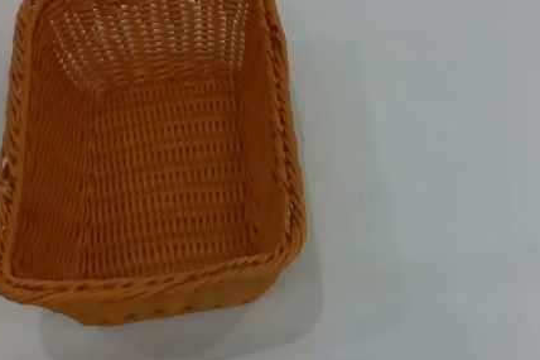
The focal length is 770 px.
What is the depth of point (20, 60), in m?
0.574
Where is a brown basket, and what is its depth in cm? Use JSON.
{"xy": [146, 176], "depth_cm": 60.8}
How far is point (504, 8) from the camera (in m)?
0.701
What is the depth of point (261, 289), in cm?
49.5
